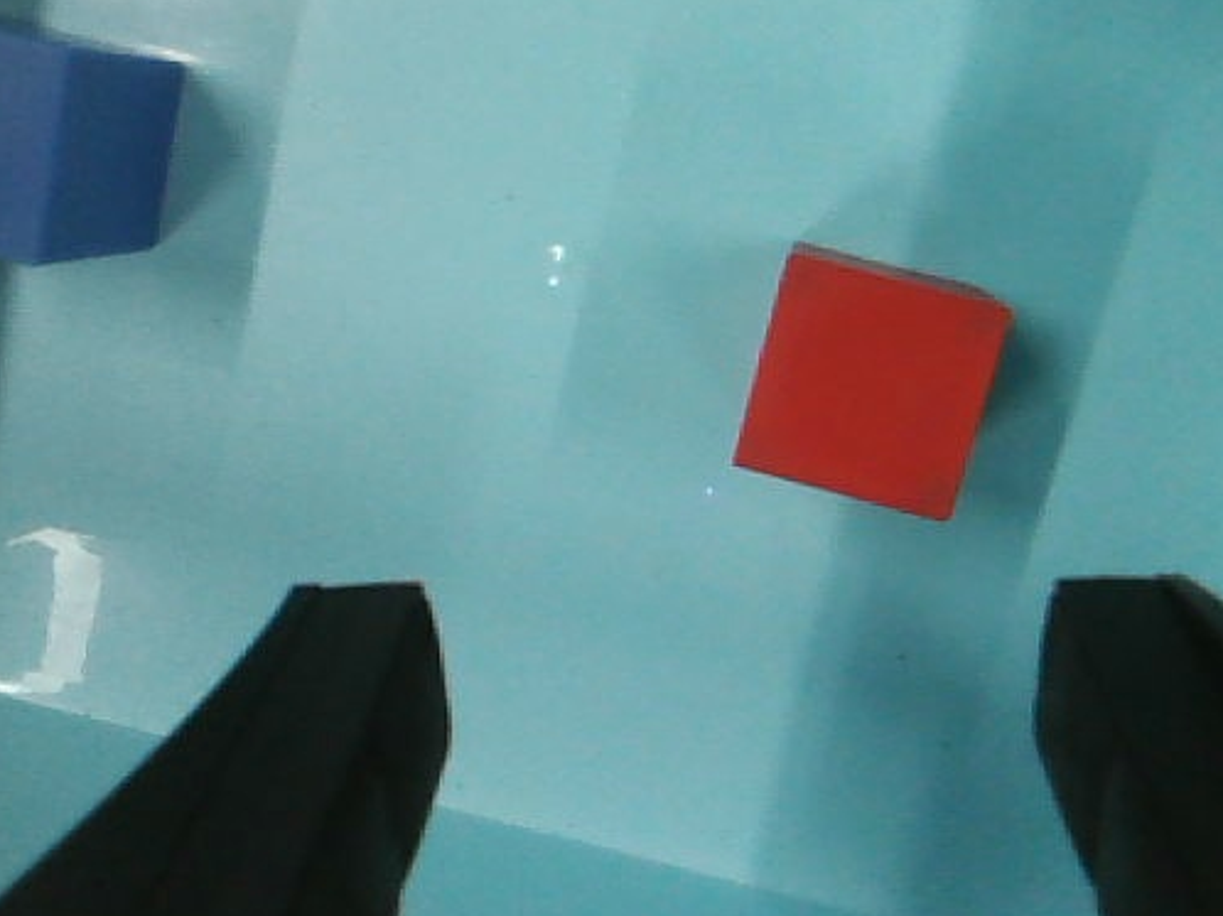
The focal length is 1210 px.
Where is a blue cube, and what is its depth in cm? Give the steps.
Pixel: (45, 133)
Endpoints: (23, 264), (61, 38)
Size in the image = √((61 - 23)² + (264 - 38)²) = 229 px
True size ≈ 3.7 cm
Distance from the camera = focal length · true size / size in the image = 1210 · 3.7 / 229 = 19.6 cm
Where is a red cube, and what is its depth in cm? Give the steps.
Pixel: (873, 386)
Endpoints: (842, 492), (904, 272)
Size in the image = √((904 - 842)² + (492 - 272)²) = 229 px
True size ≈ 3.5 cm
Distance from the camera = focal length · true size / size in the image = 1210 · 3.5 / 229 = 18.5 cm
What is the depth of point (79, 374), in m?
0.237
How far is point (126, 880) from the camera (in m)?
0.075
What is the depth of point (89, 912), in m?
0.073
